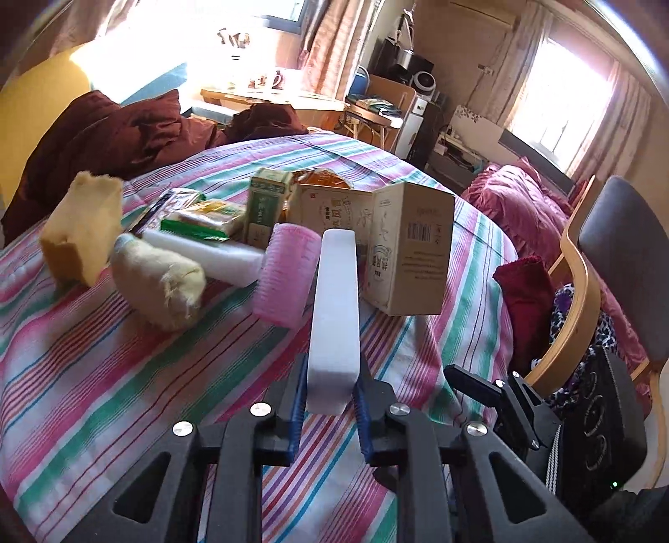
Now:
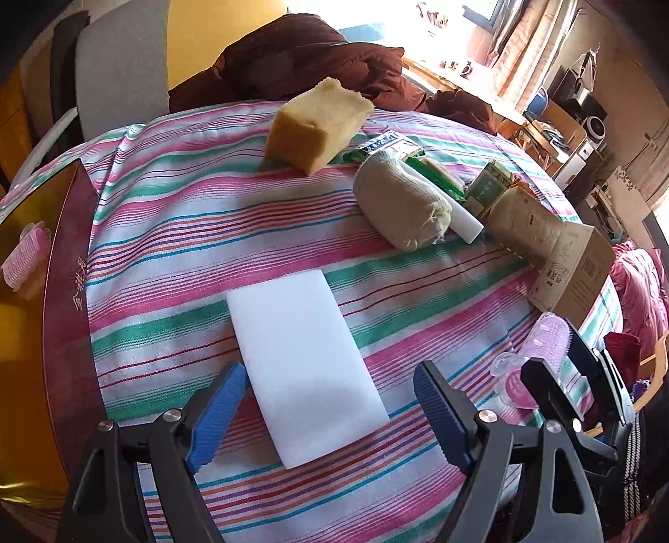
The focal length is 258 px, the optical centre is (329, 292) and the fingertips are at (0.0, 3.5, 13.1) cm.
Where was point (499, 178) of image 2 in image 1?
[269, 188]
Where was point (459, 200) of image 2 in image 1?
[223, 241]
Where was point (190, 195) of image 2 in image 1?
[13, 353]
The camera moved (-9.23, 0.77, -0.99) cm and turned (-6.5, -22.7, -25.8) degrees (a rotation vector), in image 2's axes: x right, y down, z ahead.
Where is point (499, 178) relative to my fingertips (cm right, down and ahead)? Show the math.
In image 1: (269, 188)
Lens distortion: too large to triangulate
Depth ≈ 19.1 cm
Right of the camera ≈ 16.4 cm
Down from the camera ≈ -11.0 cm
From the fingertips = (right, down, depth) - fingertips = (16.4, -11.0, 19.1) - (0.0, 3.5, 13.1) = (16.4, -14.5, 6.0) cm
Between the fingers? no
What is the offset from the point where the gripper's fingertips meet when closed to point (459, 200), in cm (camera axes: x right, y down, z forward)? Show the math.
In image 1: (223, 241)
Lens distortion: too large to triangulate
Depth ≈ 19.1 cm
Right of the camera ≈ 11.2 cm
Down from the camera ≈ -7.9 cm
From the fingertips = (right, down, depth) - fingertips = (11.2, -7.9, 19.1) - (0.0, 3.5, 13.1) = (11.2, -11.4, 6.0) cm
Between the fingers? no
